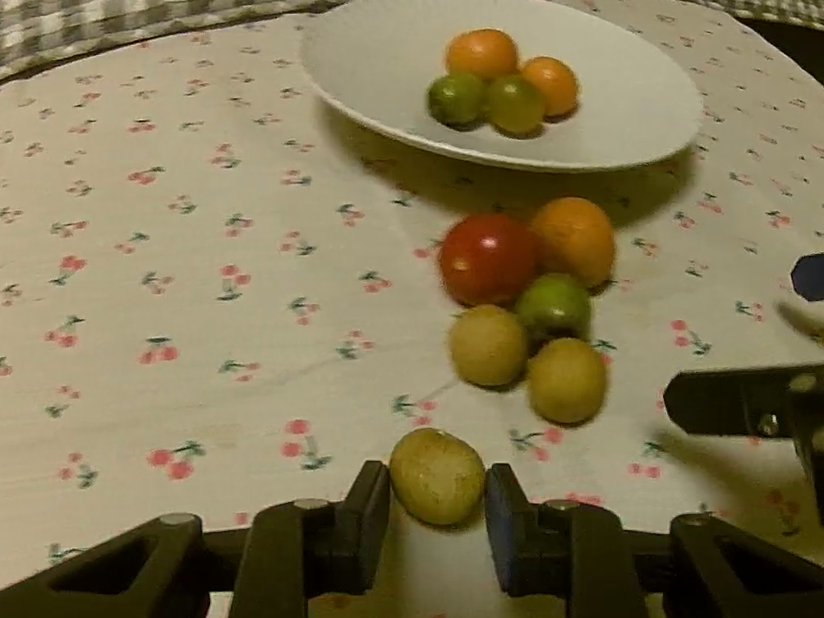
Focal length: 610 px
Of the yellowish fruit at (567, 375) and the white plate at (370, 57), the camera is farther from the white plate.
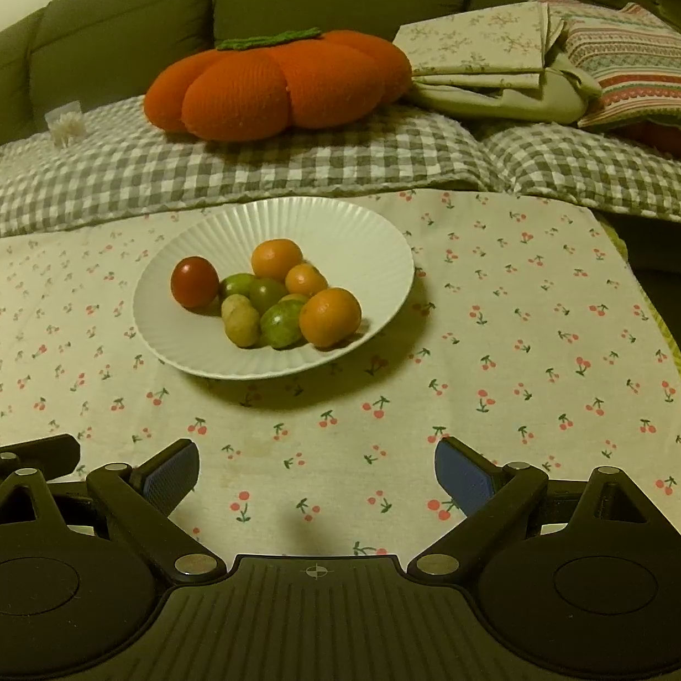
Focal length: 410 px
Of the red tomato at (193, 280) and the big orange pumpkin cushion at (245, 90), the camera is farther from the big orange pumpkin cushion.
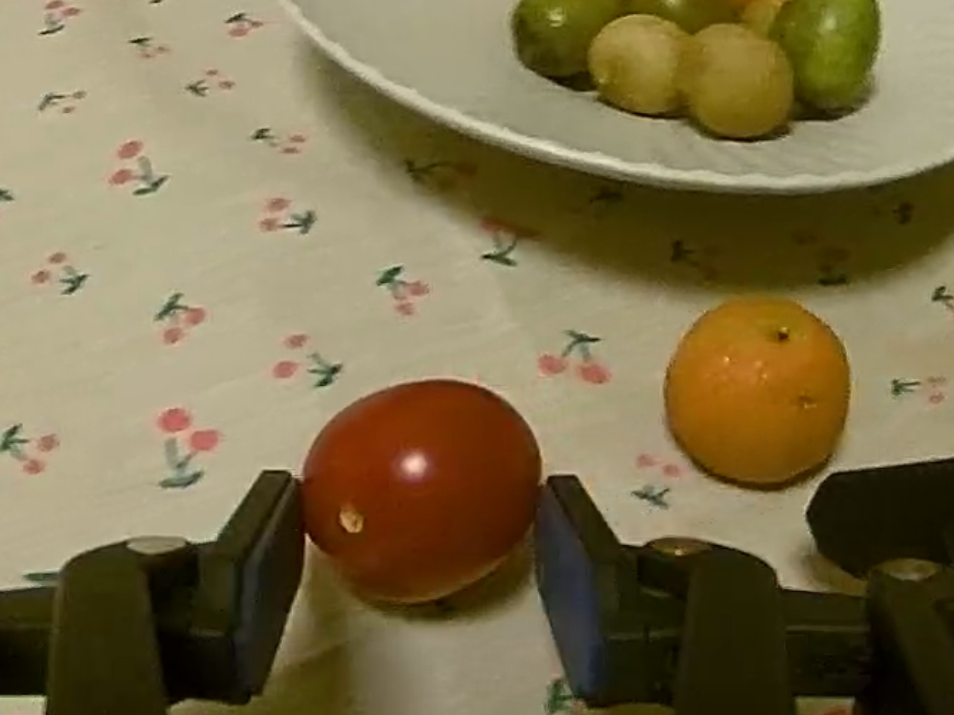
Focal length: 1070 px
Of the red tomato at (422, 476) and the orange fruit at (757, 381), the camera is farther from the orange fruit.
